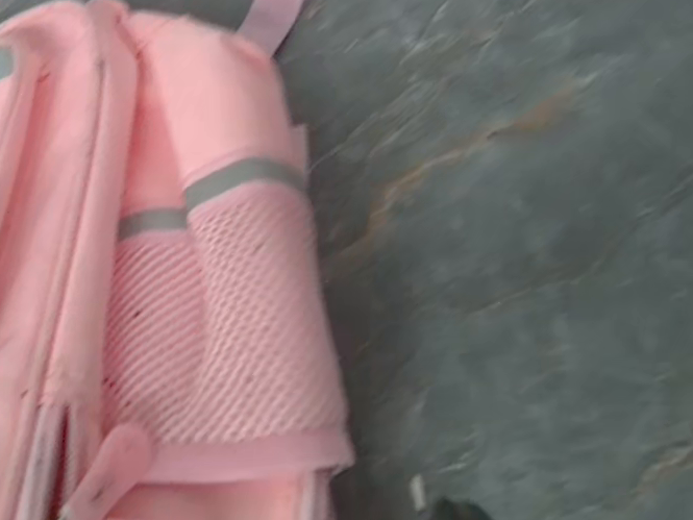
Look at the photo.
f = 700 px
Q: I need to know which of the point at x=401, y=197 and the point at x=227, y=139 is farther from the camera.
A: the point at x=401, y=197
Q: I need to know which of the point at x=187, y=459 and the point at x=688, y=324 is farther from the camera.
A: the point at x=688, y=324
Q: Using depth, how far is the point at x=227, y=139 from the point at x=320, y=120?
A: 2.6 inches
Q: Could you work out the distance between the point at x=401, y=197 and the point at x=187, y=459?
A: 4.8 inches
Q: Please report the distance between the lens and the point at x=401, y=240.
A: 10.4 inches
Q: Need depth of the point at x=320, y=120 from the camera.
A: 11.4 inches
Q: Distance of the point at x=401, y=240 relative to the point at x=400, y=103?
A: 2.0 inches
Q: Tell me how far into the scene the point at x=400, y=103 sits, measured from the camera.
A: 10.9 inches
